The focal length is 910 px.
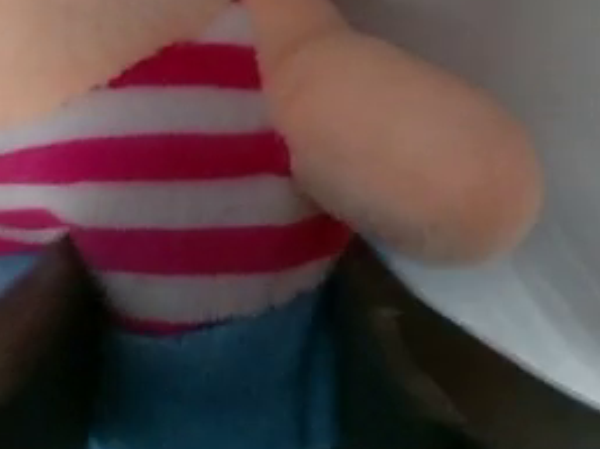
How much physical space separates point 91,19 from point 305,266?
0.04m

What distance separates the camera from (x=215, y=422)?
126 mm

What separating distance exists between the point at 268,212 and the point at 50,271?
2.9cm

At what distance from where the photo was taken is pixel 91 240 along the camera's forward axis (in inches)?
4.70

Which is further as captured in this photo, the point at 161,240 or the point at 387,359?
the point at 161,240

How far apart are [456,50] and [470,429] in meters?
0.10

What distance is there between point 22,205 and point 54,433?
0.113 feet

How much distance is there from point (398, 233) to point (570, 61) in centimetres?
5.8

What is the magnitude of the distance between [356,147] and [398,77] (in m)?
0.01

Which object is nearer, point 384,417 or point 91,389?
point 384,417

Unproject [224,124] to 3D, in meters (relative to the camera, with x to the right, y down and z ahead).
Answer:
(-0.010, -0.013, 0.116)

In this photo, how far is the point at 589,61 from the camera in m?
0.15

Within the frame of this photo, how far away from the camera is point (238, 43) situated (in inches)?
4.55

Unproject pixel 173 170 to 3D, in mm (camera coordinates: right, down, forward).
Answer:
(-16, -7, 116)

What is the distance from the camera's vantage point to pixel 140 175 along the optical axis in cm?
11.6

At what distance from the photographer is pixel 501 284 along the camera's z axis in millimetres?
167

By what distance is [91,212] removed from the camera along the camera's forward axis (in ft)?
0.39

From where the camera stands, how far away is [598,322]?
0.16 metres

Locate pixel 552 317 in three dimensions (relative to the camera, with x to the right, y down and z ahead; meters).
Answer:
(0.044, 0.016, 0.164)

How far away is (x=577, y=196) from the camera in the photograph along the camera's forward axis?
15.7 centimetres
